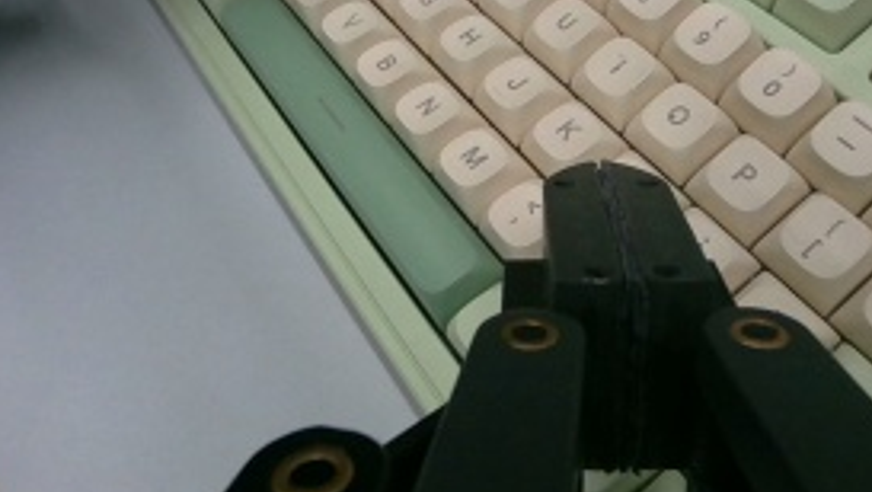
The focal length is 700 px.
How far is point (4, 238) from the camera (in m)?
0.200
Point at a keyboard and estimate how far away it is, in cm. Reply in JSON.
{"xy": [509, 1], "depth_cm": 17.3}
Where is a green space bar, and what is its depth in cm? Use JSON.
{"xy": [448, 266], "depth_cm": 14.1}
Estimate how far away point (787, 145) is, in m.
0.141
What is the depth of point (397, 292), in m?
0.145
